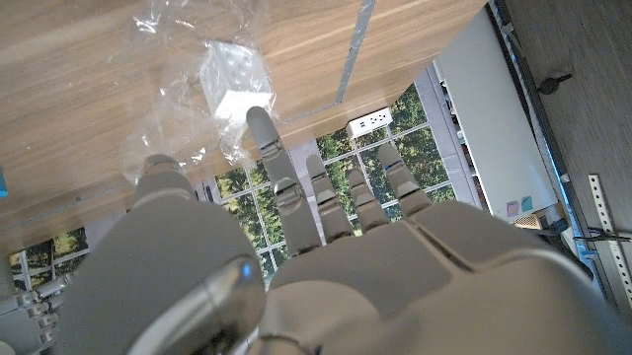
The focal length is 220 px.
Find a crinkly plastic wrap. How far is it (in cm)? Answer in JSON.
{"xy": [192, 59], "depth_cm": 23.1}
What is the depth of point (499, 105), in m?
1.468
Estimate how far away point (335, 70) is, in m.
0.362
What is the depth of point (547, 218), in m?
1.436
